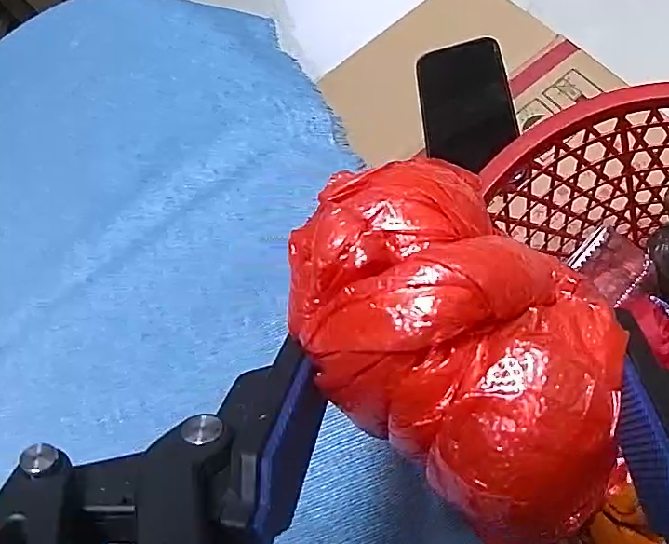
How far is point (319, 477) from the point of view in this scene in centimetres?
19.2

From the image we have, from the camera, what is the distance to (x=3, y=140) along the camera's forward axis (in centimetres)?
41.5

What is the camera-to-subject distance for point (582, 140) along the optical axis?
269mm

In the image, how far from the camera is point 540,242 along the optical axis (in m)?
0.296

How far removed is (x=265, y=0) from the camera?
53.44 inches

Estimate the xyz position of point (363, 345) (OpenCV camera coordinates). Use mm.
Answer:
(4, 12, 91)

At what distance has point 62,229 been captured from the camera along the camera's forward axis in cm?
31.9

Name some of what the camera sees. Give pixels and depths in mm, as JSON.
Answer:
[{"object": "blue cloth", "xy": [88, 206], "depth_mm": 312}, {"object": "crumpled red plastic bag", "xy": [461, 336], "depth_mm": 90}, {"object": "phone", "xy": [465, 99], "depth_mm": 424}]

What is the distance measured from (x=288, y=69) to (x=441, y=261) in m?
0.223

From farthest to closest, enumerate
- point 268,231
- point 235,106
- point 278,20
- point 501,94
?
point 278,20 → point 501,94 → point 235,106 → point 268,231

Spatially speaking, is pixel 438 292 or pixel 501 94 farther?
pixel 501 94

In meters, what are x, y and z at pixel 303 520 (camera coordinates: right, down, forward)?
(-0.014, 0.088, 0.189)

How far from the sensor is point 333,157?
247 mm

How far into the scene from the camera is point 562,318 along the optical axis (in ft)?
0.298

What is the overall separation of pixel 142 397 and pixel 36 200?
18.3cm

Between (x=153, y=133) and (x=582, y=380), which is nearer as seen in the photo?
(x=582, y=380)

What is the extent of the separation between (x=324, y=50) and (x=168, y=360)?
107.8 cm

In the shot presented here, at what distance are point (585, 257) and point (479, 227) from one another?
22.6cm
